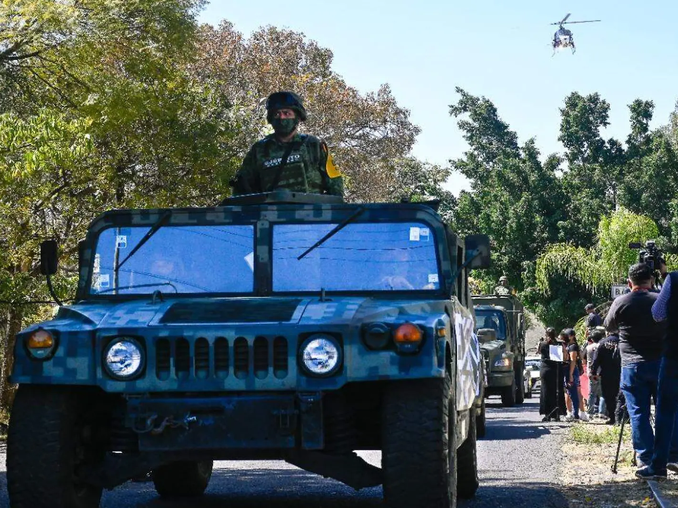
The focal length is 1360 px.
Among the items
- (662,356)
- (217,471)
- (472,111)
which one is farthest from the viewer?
(472,111)

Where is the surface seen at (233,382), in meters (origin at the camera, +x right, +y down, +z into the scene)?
(-0.54, 0.66, 6.96)

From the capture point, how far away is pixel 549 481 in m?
11.5

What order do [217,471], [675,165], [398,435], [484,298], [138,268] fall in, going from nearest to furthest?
[398,435]
[138,268]
[217,471]
[484,298]
[675,165]

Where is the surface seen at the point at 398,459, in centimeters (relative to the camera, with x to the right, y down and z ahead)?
(30, 103, 679)

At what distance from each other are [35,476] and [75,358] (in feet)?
2.08

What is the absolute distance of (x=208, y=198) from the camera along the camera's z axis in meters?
25.1

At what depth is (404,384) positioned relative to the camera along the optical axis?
6962 millimetres

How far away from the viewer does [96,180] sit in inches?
932

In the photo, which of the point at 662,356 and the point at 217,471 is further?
the point at 217,471

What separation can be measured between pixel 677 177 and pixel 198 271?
155ft

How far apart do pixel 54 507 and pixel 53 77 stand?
16.5 meters

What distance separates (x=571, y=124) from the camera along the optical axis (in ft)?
195

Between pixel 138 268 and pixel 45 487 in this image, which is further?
pixel 138 268

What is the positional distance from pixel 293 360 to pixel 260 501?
3.09 meters

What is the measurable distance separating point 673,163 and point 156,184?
32775mm

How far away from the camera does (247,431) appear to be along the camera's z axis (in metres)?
6.97

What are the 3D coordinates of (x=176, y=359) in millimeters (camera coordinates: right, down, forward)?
(-837, 544, 7029)

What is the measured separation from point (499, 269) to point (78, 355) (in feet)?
161

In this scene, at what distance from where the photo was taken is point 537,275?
169 feet

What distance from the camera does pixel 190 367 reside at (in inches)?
275

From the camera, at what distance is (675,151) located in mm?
54011
